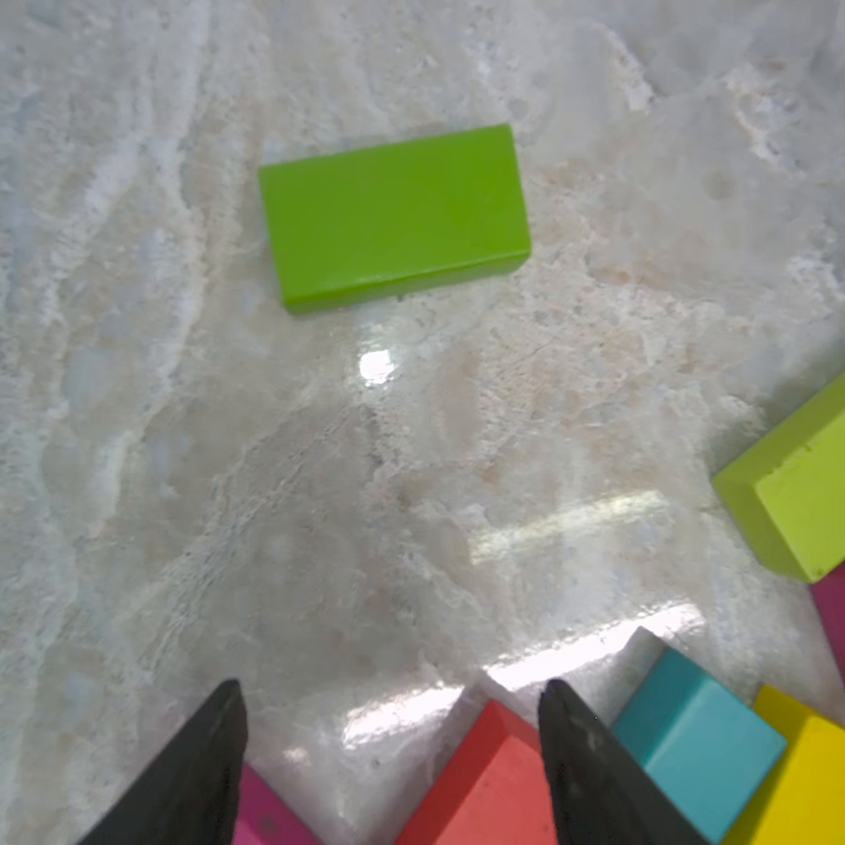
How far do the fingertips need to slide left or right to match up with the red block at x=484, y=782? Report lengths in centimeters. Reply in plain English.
The off-center distance of the red block at x=484, y=782 from the gripper centerline is 2.2cm to the right.
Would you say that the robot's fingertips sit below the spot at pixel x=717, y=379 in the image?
Yes.
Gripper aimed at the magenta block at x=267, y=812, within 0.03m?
no
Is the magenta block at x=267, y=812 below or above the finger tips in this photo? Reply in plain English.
The magenta block at x=267, y=812 appears below the finger tips in the photo.
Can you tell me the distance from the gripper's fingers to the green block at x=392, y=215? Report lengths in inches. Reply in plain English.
From the end effector fingertips to the green block at x=392, y=215 it is 3.8in.
